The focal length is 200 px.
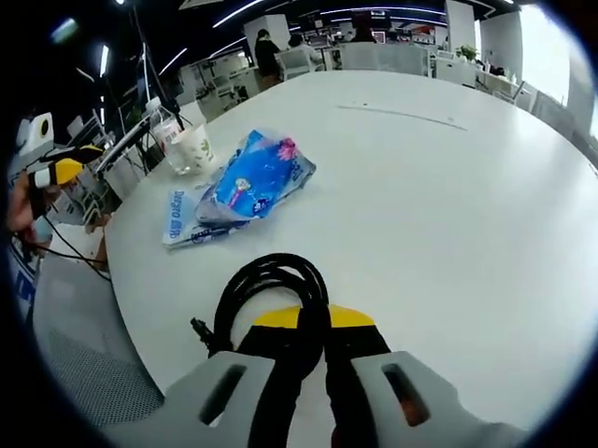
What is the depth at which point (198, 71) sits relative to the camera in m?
3.371

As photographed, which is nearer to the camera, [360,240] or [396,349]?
[396,349]

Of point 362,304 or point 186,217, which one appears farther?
point 186,217

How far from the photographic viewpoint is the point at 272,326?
0.081 m

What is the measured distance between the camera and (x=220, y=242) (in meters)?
0.209

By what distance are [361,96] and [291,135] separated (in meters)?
0.268

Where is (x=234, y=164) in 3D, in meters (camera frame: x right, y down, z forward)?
(-0.092, -0.068, 0.230)

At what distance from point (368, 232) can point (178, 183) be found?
0.363 metres

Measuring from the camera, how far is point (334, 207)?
0.208 metres

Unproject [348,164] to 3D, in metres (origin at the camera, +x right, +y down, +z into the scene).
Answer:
(0.054, -0.072, 0.251)

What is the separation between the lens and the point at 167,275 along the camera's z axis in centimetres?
19.1

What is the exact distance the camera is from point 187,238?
0.212m

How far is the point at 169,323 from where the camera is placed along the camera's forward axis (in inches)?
5.89

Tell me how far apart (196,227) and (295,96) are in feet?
1.736

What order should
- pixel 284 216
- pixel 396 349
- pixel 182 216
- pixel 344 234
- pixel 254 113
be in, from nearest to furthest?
pixel 396 349 → pixel 344 234 → pixel 284 216 → pixel 182 216 → pixel 254 113

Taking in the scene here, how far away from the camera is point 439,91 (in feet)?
1.492

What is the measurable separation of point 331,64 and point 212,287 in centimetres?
478.9

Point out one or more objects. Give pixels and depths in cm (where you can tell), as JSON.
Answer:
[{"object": "cable", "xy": [271, 280]}, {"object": "bag", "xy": [254, 173], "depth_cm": 23.2}]
